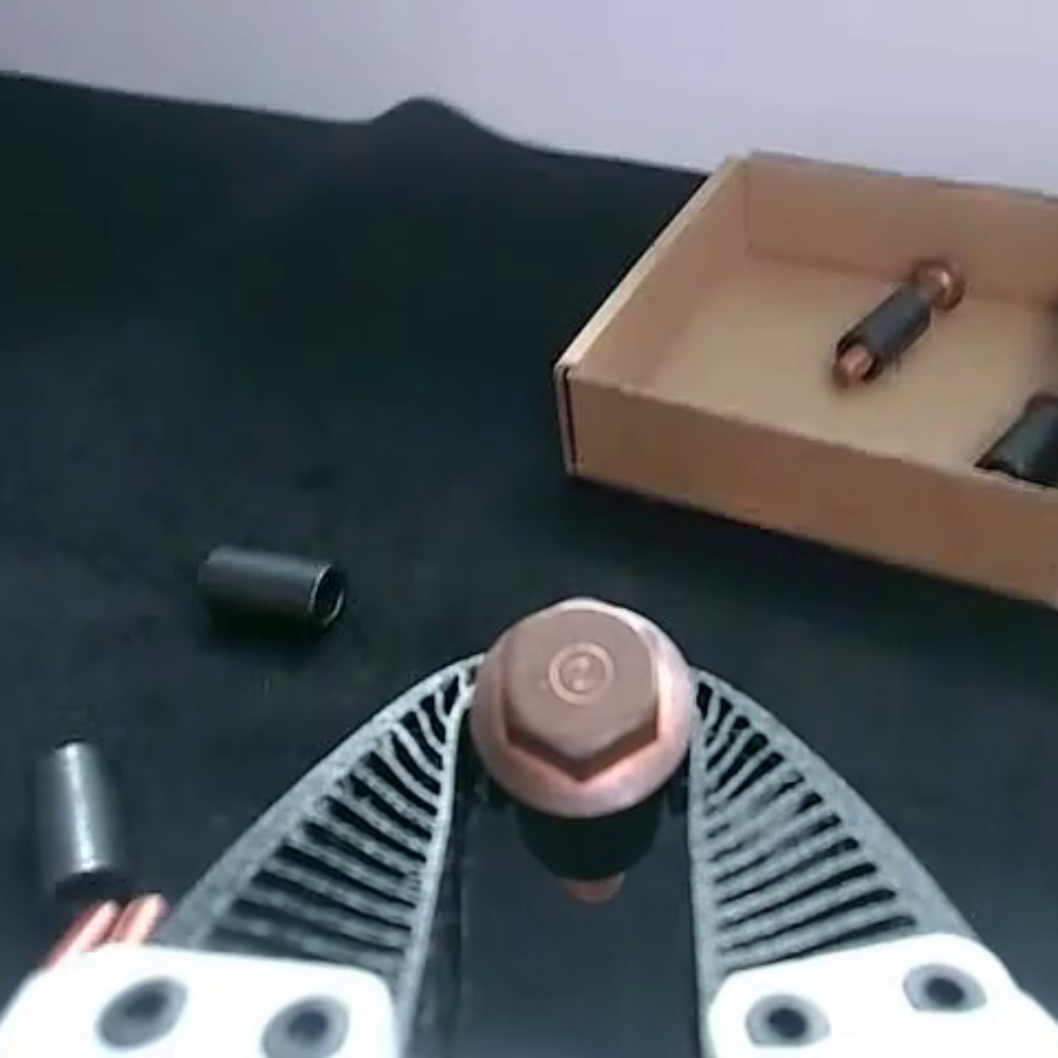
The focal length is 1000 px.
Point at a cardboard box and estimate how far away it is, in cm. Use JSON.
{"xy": [796, 474], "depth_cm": 27.2}
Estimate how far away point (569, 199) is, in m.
0.450
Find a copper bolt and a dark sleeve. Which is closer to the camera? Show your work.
Copper bolt: pixel (583, 702), depth ≈ 11.0 cm
Dark sleeve: pixel (270, 587), depth ≈ 26.3 cm
Comparison: 11.0 < 26.3
Closer: copper bolt
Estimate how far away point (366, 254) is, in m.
0.418
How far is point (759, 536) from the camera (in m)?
0.291
